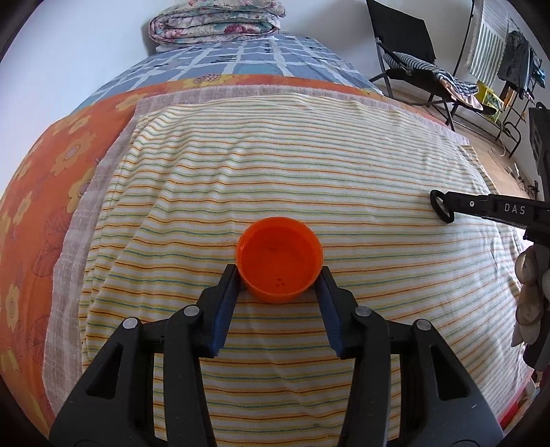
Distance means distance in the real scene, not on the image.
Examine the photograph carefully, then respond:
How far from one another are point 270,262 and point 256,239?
1.6 centimetres

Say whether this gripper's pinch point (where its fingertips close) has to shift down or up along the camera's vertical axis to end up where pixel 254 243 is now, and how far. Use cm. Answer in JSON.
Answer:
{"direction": "up", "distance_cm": 2.0}

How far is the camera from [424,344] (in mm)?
49

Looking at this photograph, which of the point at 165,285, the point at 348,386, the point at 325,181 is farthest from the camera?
the point at 325,181

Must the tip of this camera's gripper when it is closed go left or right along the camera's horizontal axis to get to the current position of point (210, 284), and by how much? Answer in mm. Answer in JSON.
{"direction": "left", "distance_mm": 39}

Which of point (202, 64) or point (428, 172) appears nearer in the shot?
point (428, 172)

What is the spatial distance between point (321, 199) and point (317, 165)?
0.04 metres

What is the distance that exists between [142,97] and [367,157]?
1.344 feet

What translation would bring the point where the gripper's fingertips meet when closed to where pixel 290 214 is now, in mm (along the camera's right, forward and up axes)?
(11, 22, 37)

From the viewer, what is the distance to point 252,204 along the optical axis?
0.507 feet

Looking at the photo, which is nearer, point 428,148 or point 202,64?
point 428,148

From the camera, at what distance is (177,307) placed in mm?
108

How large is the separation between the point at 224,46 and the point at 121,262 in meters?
1.02

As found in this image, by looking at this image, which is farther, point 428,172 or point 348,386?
point 428,172

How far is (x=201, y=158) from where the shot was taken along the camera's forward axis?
17.8 centimetres

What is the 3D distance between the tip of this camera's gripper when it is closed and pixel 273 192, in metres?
0.06

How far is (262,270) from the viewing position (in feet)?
0.38

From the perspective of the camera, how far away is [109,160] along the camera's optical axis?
182 millimetres

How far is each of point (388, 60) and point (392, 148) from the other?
1045 millimetres

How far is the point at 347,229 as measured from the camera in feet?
0.49

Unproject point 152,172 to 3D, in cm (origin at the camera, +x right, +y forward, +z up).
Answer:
(-11.1, 16.5, 4.0)

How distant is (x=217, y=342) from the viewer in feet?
0.21

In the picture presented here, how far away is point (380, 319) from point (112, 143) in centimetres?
33.4

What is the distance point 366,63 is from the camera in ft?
4.05

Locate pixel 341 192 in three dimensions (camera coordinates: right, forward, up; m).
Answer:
(0.055, 0.169, 0.021)

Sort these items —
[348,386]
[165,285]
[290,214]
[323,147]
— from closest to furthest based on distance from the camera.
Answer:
1. [348,386]
2. [165,285]
3. [290,214]
4. [323,147]

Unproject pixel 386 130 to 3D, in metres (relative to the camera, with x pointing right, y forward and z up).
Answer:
(0.152, 0.245, 0.119)
